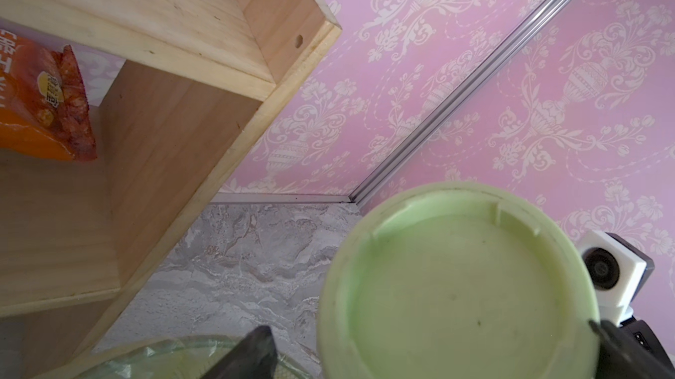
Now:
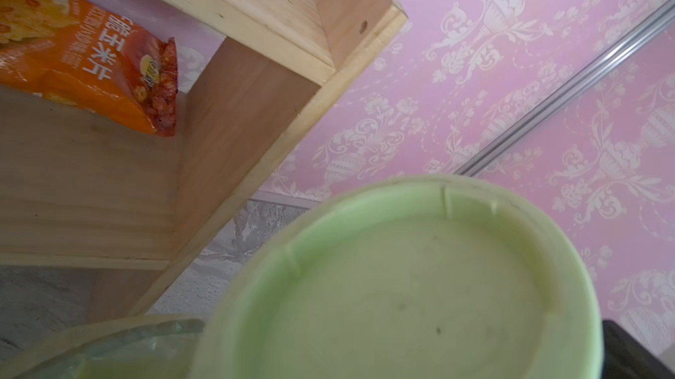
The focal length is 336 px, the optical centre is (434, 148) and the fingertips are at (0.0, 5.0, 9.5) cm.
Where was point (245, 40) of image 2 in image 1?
[179, 70]
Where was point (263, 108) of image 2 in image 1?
[200, 123]
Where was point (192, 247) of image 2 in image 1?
[144, 270]
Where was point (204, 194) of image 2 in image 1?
[147, 216]
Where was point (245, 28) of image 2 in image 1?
[178, 59]
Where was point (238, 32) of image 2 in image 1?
[171, 65]
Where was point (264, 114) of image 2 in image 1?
[202, 130]
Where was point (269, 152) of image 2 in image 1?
[216, 169]
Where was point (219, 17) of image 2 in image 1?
[149, 53]
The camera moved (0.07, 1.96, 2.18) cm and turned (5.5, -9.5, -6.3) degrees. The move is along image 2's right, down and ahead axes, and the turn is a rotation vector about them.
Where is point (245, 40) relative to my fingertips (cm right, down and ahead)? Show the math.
Match in image 1: (179, 70)
Lens distortion: small
With the camera's turn undone = (179, 70) rotated by (-5.5, 9.5, 6.3) degrees = (268, 88)
Disparity in y = 88 - 40 = 48 px
Pixels from centre = 88 - 148 = -60 px
Depth = (focal length * move down - pixels from centre * move ahead) / disparity = (336 * 1.96 - (-60) * 2.18) / 48 = (658.56 - (-130.8)) / 48 = 789.36 / 48 = 16.4 cm
Right of the camera: about -9.2 cm
Down from the camera: about -5.0 cm
Offset = (right, down, depth) - fingertips = (-9.2, -5.0, 16.4) - (0.0, 5.0, 9.5) = (-9.2, -10.0, 6.9) cm
If I closed now, would that point be between the fingertips? no
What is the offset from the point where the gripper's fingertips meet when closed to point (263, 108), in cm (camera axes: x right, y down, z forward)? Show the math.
Match in image 1: (200, 123)
Lens distortion: small
With the camera's turn undone = (200, 123) rotated by (-5.5, 9.5, 6.3) degrees = (278, 136)
Disparity in y = 136 - 108 = 28 px
Pixels from centre = 136 - 148 = -12 px
Depth = (focal length * move down - pixels from centre * move ahead) / disparity = (336 * 1.96 - (-12) * 2.18) / 28 = (658.56 - (-26.16)) / 28 = 684.72 / 28 = 24.5 cm
Right of the camera = (x - centre x) * depth / focal length = (263 - 434) * 24.5 / 336 = -12.5 cm
Down from the camera = (y - centre y) * depth / focal length = (108 - 148) * 24.5 / 336 = -2.9 cm
Offset = (right, down, depth) - fingertips = (-12.5, -2.9, 24.5) - (0.0, 5.0, 9.5) = (-12.5, -7.9, 15.0) cm
If I closed now, would that point be between the fingertips? no
